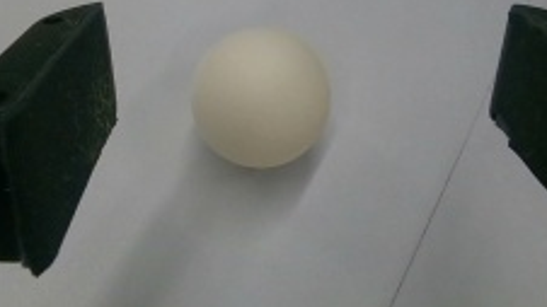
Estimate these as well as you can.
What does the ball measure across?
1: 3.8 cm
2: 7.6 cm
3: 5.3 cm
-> 1
